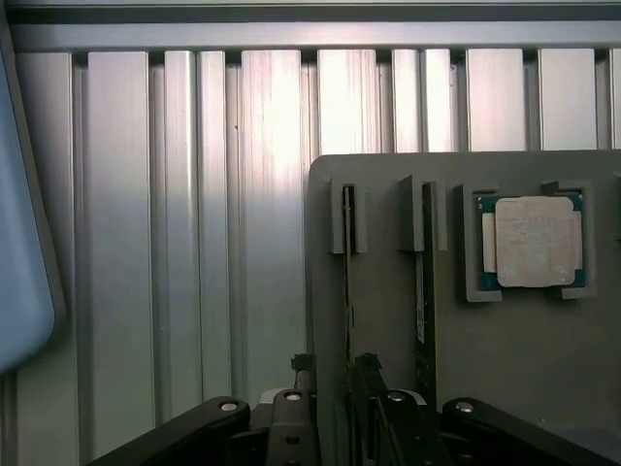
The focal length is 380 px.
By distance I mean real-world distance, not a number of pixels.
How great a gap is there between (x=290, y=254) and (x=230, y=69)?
10.5 cm

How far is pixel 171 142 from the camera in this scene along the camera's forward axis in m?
0.200

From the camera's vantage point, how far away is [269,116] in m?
0.202

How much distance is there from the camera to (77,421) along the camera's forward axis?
194mm

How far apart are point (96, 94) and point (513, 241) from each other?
0.733 feet

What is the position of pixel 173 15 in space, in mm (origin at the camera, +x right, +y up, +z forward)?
(-72, 118, 201)

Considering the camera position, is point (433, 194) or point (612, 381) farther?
point (612, 381)

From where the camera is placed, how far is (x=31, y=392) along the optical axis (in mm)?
195

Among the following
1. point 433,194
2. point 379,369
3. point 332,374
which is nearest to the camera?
point 379,369

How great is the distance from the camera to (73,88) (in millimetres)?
199

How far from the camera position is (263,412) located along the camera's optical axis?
4.02 inches

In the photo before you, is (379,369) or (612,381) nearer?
(379,369)

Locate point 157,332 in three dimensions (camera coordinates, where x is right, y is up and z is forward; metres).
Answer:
(-0.079, -0.049, 0.198)

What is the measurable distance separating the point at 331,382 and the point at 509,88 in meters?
0.182

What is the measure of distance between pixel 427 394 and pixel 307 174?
0.123 metres

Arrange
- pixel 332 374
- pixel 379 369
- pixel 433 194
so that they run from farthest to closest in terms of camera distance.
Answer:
pixel 332 374 → pixel 433 194 → pixel 379 369

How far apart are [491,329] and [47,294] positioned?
0.211 metres

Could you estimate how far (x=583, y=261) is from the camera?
184 millimetres

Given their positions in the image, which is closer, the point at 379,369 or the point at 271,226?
the point at 379,369

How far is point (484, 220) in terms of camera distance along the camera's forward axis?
0.597 ft

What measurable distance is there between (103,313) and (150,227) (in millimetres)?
51

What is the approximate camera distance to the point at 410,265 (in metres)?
0.193

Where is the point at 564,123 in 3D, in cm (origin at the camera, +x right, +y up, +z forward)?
(13.7, 6.1, 20.3)
